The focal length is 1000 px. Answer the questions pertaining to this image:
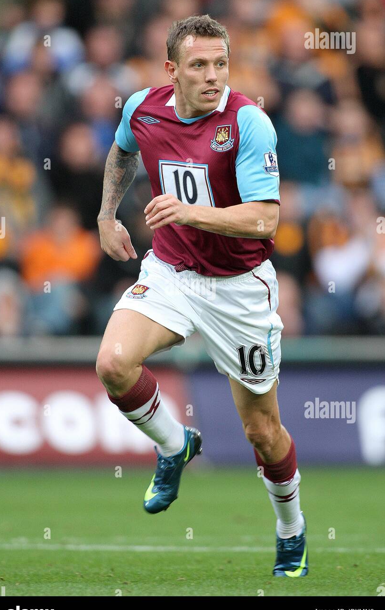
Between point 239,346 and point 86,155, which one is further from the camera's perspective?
point 86,155

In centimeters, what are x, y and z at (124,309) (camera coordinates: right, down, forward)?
(-36, 2, 528)

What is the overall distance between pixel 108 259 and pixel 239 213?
19.6ft

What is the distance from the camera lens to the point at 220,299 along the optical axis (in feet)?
17.8

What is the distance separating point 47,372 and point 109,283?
1231 millimetres

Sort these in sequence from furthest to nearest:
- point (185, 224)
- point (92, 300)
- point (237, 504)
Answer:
1. point (92, 300)
2. point (237, 504)
3. point (185, 224)

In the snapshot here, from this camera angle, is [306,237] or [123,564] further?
[306,237]

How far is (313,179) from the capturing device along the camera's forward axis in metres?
11.5

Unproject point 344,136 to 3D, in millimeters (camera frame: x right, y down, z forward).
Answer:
(1795, -1990, 11834)

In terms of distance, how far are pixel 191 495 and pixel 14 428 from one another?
85.0 inches

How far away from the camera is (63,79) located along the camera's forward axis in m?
11.6

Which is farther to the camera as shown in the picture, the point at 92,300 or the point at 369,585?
the point at 92,300

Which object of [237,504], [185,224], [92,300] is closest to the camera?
[185,224]

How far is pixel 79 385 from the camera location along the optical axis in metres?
10.2

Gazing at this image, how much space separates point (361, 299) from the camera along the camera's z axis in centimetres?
1083

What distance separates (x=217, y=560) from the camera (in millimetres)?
6110

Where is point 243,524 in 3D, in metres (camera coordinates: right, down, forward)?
(0.39, 1.66, 7.59)

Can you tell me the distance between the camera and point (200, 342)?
411 inches

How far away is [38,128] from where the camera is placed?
11592 mm

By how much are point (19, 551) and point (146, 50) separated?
7.58 metres

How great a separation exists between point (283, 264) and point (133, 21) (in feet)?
13.3

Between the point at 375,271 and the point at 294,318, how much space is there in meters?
1.01

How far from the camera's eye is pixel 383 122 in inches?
493
